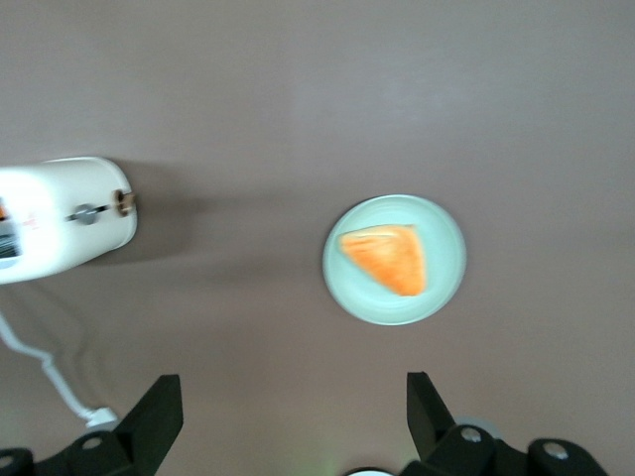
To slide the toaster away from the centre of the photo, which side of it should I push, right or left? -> right
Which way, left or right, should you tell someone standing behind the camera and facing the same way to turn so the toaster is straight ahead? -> left
